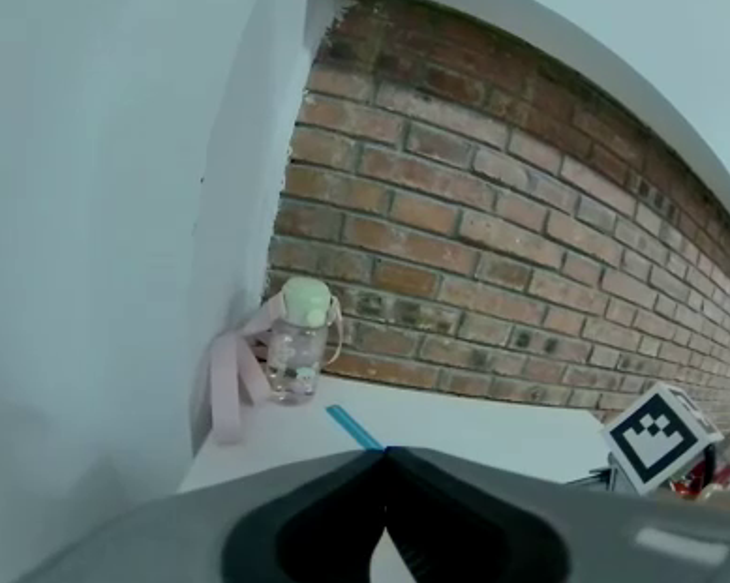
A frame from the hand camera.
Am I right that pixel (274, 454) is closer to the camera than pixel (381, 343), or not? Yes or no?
Yes
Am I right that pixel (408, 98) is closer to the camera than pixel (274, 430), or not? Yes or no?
No
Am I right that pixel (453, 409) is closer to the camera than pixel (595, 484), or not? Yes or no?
No
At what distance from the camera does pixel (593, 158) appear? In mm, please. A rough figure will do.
453 millimeters
